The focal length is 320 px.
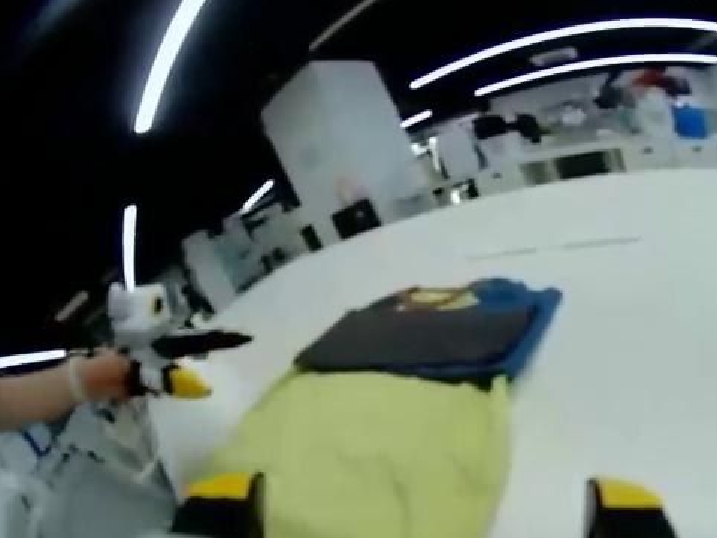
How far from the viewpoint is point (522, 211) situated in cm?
70.3

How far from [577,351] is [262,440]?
0.343 meters

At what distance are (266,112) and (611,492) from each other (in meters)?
3.959

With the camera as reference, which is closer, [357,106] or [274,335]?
[274,335]

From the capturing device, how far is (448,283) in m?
0.482

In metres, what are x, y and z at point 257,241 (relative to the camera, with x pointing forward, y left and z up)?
(5.832, 1.943, 0.584)

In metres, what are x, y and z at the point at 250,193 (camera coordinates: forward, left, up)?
(5.403, 1.992, 1.426)

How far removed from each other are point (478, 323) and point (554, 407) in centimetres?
13.9

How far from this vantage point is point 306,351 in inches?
17.44

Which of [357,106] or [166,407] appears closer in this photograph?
[166,407]

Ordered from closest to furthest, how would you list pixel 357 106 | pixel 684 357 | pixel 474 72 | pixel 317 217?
pixel 684 357 → pixel 357 106 → pixel 317 217 → pixel 474 72

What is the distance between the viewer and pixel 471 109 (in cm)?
491.3

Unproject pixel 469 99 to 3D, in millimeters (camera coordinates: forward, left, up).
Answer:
(4827, -1783, 3165)

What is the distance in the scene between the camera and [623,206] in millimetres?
453

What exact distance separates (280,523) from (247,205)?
5841mm

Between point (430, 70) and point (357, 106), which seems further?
point (430, 70)

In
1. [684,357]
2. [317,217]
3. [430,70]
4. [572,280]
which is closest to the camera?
[684,357]

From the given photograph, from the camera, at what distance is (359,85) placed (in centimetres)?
304.3

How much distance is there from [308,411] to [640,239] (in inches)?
19.94

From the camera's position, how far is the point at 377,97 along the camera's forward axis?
10.489ft

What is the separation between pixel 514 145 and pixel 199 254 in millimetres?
5204

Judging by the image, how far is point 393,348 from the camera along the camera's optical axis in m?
0.347

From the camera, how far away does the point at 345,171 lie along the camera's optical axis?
298.3 cm
